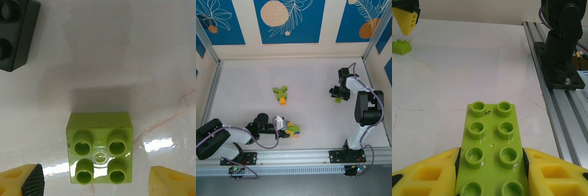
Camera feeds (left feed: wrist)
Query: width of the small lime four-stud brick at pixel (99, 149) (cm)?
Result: 3.1
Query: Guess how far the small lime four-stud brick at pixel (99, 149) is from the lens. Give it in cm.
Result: 10.2
